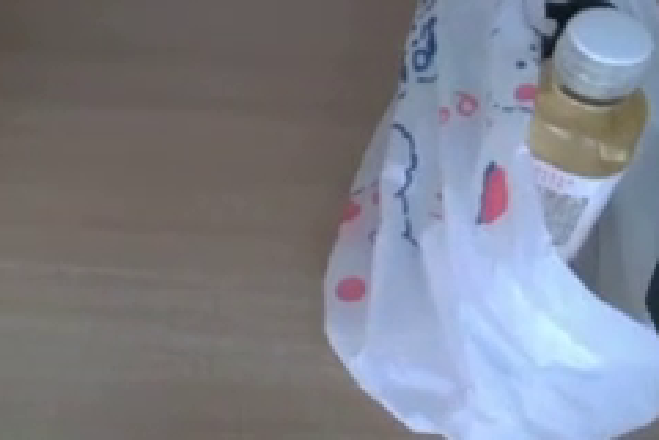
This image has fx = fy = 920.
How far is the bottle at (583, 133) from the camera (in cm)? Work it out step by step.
Actual size ≈ 4.8 cm
Edge pixels: (531, 122), (636, 144)
Size in pixels = √((636 − 531)² + (144 − 122)²) = 107 px
Depth = focal length × actual size / size in pixels = 920 × 4.8 / 107 = 41.3 cm
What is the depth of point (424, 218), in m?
0.450
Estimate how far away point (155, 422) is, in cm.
46.5
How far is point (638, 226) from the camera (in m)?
0.522
